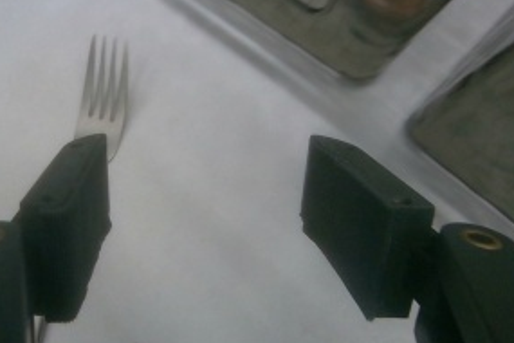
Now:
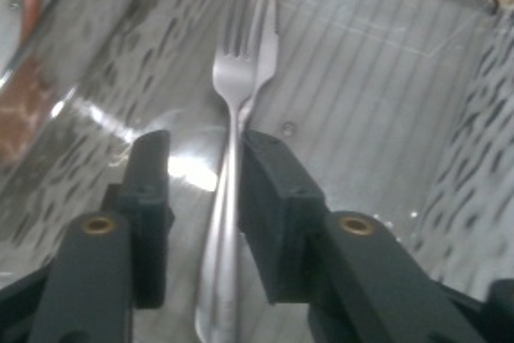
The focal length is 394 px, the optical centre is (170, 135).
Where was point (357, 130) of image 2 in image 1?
out of view
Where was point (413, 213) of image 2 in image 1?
out of view
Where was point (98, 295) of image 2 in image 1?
on the gripper
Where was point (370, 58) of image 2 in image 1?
out of view
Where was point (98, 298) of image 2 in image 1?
on the gripper
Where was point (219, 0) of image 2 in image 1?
out of view
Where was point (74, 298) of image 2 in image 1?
on the gripper
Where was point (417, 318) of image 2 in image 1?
on the gripper
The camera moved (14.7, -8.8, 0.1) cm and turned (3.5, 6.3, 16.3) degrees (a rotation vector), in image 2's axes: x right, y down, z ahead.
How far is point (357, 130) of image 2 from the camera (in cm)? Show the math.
Match in image 1: out of view, so can't triangulate
Depth by eye ≈ 20.4 cm
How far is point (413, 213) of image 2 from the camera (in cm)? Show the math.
Match in image 1: out of view, so can't triangulate
Depth by eye ≈ 18.9 cm
